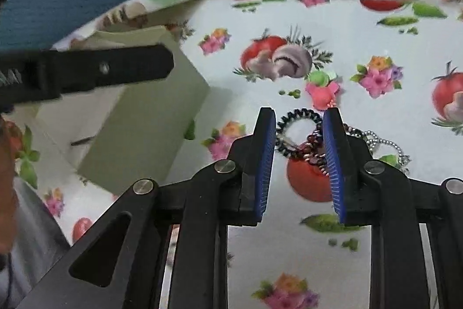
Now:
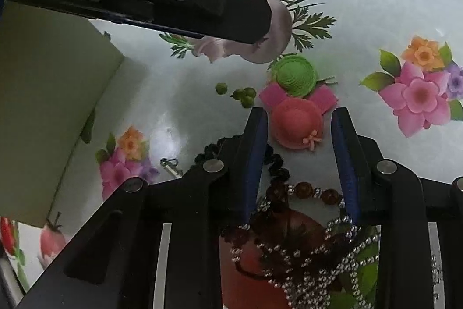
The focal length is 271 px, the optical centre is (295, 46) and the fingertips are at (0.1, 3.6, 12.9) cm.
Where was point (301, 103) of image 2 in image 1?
[323, 90]
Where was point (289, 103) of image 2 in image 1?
[318, 91]
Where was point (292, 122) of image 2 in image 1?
[321, 98]
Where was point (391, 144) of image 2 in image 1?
[367, 103]
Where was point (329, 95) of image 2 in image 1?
[336, 85]
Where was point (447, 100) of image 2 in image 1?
[392, 81]
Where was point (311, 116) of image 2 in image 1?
[329, 94]
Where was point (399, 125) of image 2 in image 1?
[370, 94]
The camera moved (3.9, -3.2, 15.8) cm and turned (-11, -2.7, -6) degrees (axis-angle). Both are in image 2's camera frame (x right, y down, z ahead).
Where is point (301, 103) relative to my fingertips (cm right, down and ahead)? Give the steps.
Same point in image 1: (323, 90)
Lens distortion: small
Without the rotation = (323, 90) rotated by (11, 2.7, 6) degrees = (334, 41)
Parallax in y = 41 − 103 = -62 px
Pixels from centre = 41 − 46 = -5 px
Depth = (focal length × move down − pixels from centre × move ahead) ÷ parallax = (271 × (-3.2) − (-5) × 15.8) ÷ (-62) = (-867.2 − (-79)) ÷ (-62) = -788.2 ÷ (-62) = 12.7 cm
Right of the camera = (x − centre x) × depth ÷ focal length = (301 − 295) × 12.7 ÷ 271 = 0.3 cm
Down from the camera = (y − centre y) × depth ÷ focal length = (103 − 46) × 12.7 ÷ 271 = 2.7 cm
Offset = (right, down, depth) − fingertips = (0.3, 2.7, 12.7) − (0.1, 3.6, 12.9) = (0.2, -0.9, -0.2) cm
Would closing now pinch that exact spot? yes
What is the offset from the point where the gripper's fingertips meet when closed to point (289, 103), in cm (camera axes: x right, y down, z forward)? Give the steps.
Same point in image 1: (318, 91)
Lens distortion: small
Without the rotation = (318, 91) rotated by (11, 2.7, 6) degrees = (328, 42)
Parallax in y = 42 − 103 = -61 px
Pixels from centre = 42 − 46 = -4 px
Depth = (focal length × move down − pixels from centre × move ahead) ÷ parallax = (271 × (-3.2) − (-4) × 15.8) ÷ (-61) = (-867.2 − (-63.2)) ÷ (-61) = -804 ÷ (-61) = 13.2 cm
Right of the camera = (x − centre x) × depth ÷ focal length = (289 − 295) × 13.2 ÷ 271 = -0.3 cm
Down from the camera = (y − centre y) × depth ÷ focal length = (103 − 46) × 13.2 ÷ 271 = 2.8 cm
Offset = (right, down, depth) − fingertips = (-0.3, 2.8, 13.2) − (0.1, 3.6, 12.9) = (-0.4, -0.8, 0.3) cm
Would closing now pinch that exact spot? yes
